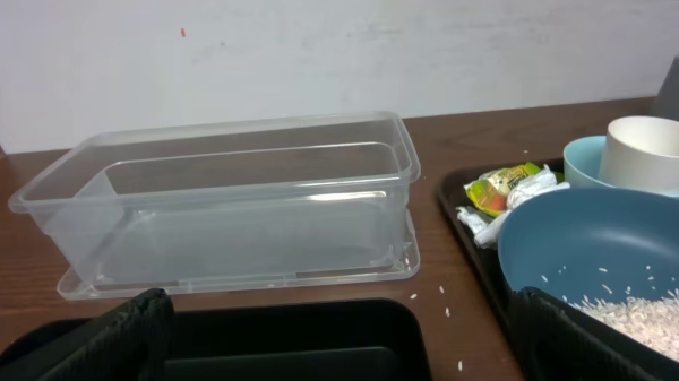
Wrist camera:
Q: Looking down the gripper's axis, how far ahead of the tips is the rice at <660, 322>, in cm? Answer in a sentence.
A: Only counting the approach direction, the rice at <660, 322> is forward of the fingertip plane by 11.3 centimeters.
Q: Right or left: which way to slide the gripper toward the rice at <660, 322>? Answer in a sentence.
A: The side of the gripper that the rice at <660, 322> is on is the right.
